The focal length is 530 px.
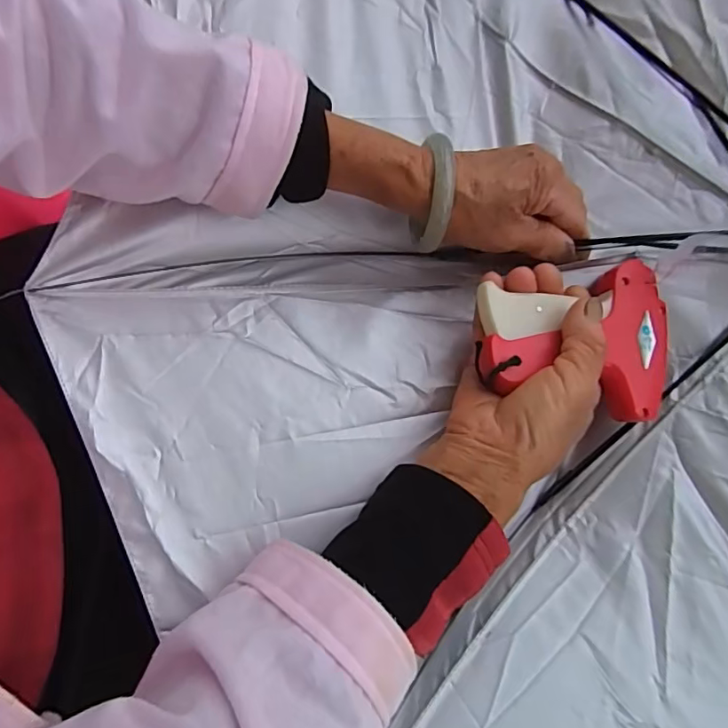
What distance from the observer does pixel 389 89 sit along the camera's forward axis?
1.176ft

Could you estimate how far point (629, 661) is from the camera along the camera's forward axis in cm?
30.1

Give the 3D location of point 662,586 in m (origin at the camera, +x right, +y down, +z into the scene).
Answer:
(0.180, 0.134, 0.318)

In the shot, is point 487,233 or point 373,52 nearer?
point 487,233

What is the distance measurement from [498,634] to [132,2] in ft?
1.269

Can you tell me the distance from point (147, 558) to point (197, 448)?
64 mm

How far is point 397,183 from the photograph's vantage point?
297 millimetres

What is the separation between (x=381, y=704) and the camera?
9.04 inches

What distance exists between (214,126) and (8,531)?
0.226 metres

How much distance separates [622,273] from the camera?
1.085ft

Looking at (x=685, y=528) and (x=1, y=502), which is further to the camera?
(x=685, y=528)

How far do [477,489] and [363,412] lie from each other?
0.090 meters

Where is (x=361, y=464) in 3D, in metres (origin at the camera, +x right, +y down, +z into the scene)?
(-0.001, 0.063, 0.328)

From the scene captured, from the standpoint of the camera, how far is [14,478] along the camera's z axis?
272 millimetres

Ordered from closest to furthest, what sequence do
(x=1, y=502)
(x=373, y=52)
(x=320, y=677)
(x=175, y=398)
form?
(x=320, y=677), (x=1, y=502), (x=175, y=398), (x=373, y=52)

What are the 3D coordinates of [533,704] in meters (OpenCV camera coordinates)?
(0.093, 0.188, 0.291)

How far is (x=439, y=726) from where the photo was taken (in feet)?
0.936

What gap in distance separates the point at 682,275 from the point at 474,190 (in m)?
0.157

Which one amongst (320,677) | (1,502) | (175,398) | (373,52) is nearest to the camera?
(320,677)

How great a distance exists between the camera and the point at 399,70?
0.359 m

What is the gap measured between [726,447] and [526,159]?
0.217 m

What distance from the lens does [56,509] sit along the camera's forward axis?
11.39 inches

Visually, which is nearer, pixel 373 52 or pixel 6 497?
pixel 6 497
